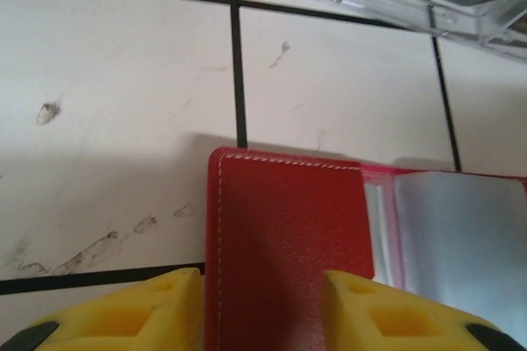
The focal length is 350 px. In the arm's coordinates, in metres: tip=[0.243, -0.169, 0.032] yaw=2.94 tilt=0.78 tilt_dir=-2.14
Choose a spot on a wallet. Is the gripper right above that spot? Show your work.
Wallet: pixel (454, 238)
Spot straight below the gripper: (252, 283)
Error right in the image: about 0.087 m
Error up in the image: about 0.014 m
Image right, in the arm's axes = (cos(yaw), sin(yaw)) = (cos(2.94), sin(2.94)) = (-0.980, 0.200)
Image up, in the arm's axes = (-sin(yaw), cos(yaw)) = (-0.200, -0.980)
Move = error right * image right + error up * image up = 0.087 * (-0.980, 0.200) + 0.014 * (-0.200, -0.980) = (-0.088, 0.004) m
New position = tip + move = (0.243, -0.169) + (-0.088, 0.004) = (0.155, -0.165) m
Length of the move = sqrt((-0.088)^2 + 0.004^2) = 0.088 m
Lined up (within 0.02 m)? 0.088 >= 0.02, so no
